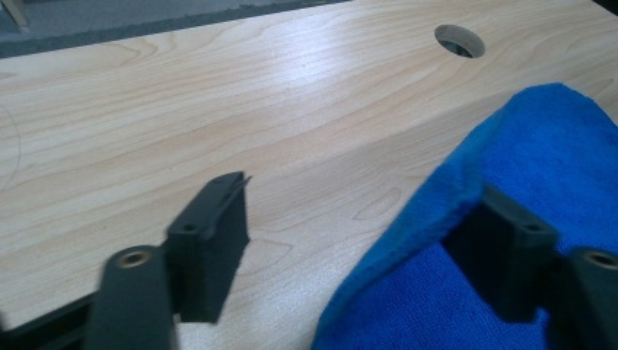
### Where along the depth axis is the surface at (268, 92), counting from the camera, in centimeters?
22 cm

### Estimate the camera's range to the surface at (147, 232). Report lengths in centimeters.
15 cm

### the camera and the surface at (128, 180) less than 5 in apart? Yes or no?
No

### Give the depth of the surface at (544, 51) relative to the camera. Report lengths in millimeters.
305 mm

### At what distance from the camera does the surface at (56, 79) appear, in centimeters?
19 cm

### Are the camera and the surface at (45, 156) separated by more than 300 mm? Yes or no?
No

